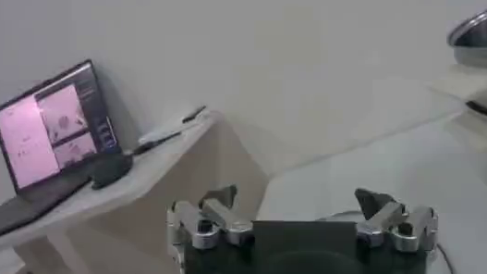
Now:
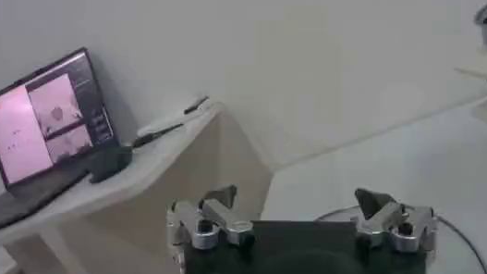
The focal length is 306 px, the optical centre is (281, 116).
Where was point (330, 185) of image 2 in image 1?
[321, 192]
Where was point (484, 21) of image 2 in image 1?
[456, 41]
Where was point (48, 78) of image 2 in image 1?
[55, 88]
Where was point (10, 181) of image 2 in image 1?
[20, 186]
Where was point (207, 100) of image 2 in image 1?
[205, 109]
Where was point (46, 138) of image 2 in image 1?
[53, 145]
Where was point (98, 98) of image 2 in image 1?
[102, 107]
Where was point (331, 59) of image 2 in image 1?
[323, 70]
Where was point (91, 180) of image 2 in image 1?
[93, 187]
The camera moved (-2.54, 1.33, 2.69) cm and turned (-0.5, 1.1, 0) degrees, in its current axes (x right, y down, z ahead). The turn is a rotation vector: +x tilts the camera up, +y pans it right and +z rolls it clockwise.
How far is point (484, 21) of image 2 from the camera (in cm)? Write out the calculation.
In image 1: (456, 41)
Lens distortion: small
With the camera's turn undone = (456, 41) rotated by (0.5, -1.1, 0) degrees = (449, 39)
Parallax in x = 449 - 484 = -35 px
Pixels from centre = 449 - 281 = 168 px
Depth = (focal length * move right - pixels from centre * move ahead) / parallax = (306 * (-2.54) - 168 * 2.69) / (-35) = (-777.24 - 451.92) / (-35) = -1229.16 / (-35) = 35.1 cm
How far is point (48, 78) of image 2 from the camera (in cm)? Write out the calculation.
In image 1: (55, 88)
Lens distortion: small
With the camera's turn undone = (55, 88) rotated by (0.5, -1.1, 0) degrees = (46, 85)
Parallax in y = 85 - 78 = 7 px, too small to triangulate
Depth ≈ 73.0 cm
